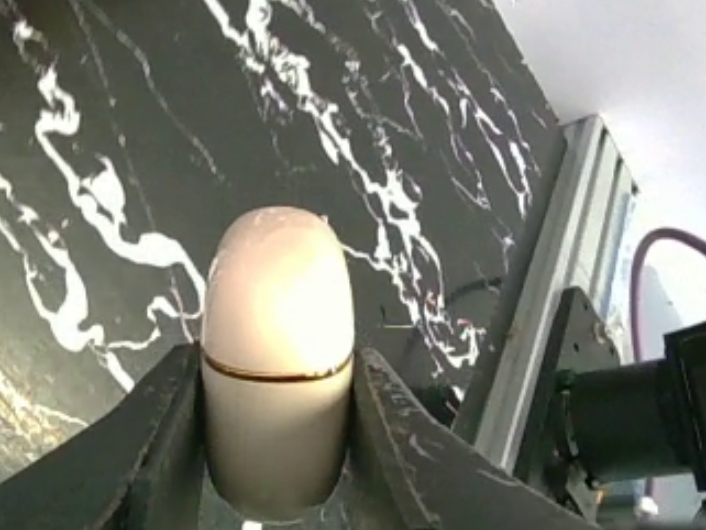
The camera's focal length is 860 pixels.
Assess if the spot at (126, 335) is at a larger distance from the camera than the spot at (194, 170). -> no
Assess if the spot at (517, 390) is at a larger distance from the camera than the spot at (119, 366). -> yes
Assess if the spot at (359, 357) is at a larger distance from the camera than the spot at (36, 267). -> no
